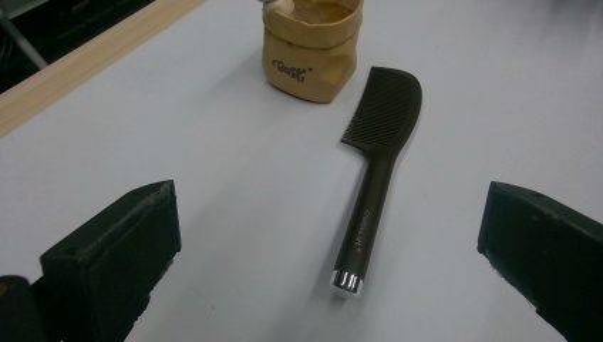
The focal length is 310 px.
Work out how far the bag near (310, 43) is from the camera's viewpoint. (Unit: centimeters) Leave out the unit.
22.9
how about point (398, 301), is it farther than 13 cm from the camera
yes
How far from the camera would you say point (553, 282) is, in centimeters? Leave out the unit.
6.7
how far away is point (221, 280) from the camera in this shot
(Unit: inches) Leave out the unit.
7.8
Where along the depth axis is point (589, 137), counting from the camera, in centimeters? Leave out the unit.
25.3
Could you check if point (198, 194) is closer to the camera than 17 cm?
no
